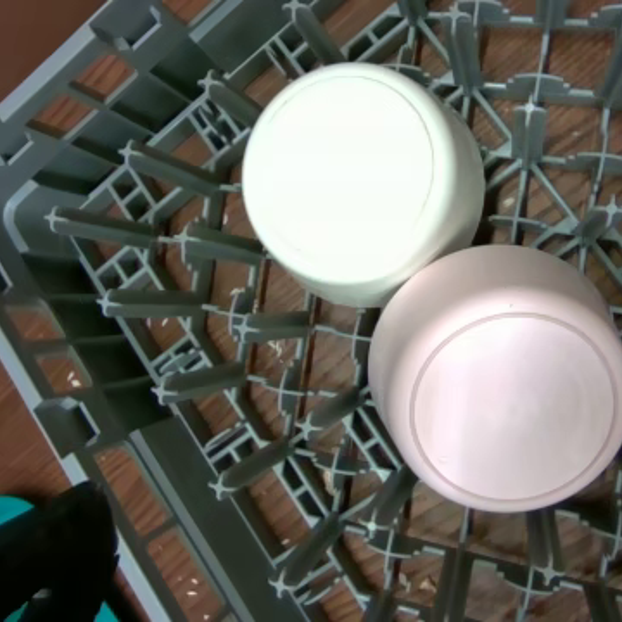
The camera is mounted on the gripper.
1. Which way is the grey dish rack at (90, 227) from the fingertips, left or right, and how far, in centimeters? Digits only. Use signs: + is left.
+15.4
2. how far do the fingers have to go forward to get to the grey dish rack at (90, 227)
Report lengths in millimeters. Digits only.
213
